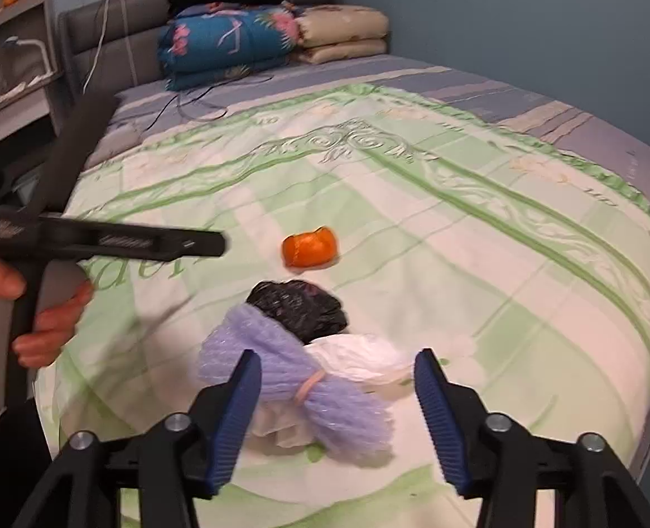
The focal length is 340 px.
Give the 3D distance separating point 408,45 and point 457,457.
215.5 cm.
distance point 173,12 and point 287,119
119.6 cm.
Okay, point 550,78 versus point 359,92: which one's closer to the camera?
Point 359,92.
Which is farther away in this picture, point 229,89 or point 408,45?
Point 408,45.
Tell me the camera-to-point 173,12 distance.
120.4 cm.
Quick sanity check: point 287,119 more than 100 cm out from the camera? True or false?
False.
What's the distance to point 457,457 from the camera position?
7.0 cm.
